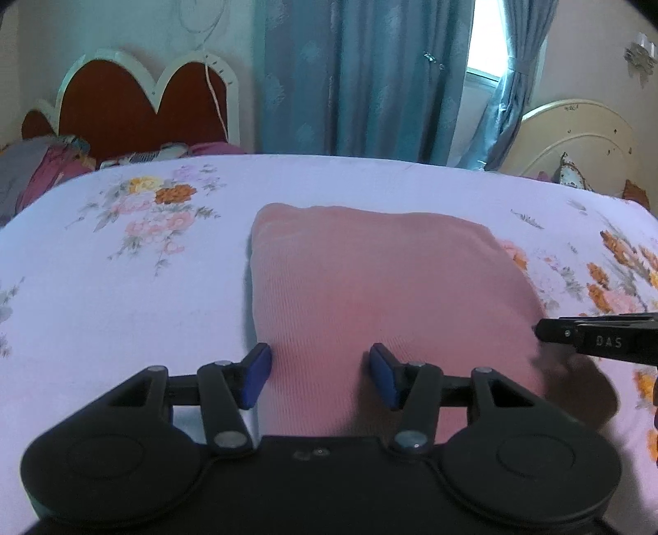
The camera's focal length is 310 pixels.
1. What's farther from the viewpoint: pixel [216, 220] or pixel [315, 212]?
Pixel [216, 220].
2. Depth reading at pixel [483, 105]?
1187mm.
3. How much distance separates the camera from pixel [283, 94]?
1082mm.
4. how much further is pixel [407, 347] than pixel [244, 444] from the cam
111mm.
5. Next, the distance between pixel [315, 212] and pixel [447, 275].
133mm.
6. What is the depth value of pixel [447, 275]?
227mm.
7. Taking depth into account, what's the distance between pixel [483, 105] and pixel [244, 444]?
1662mm.
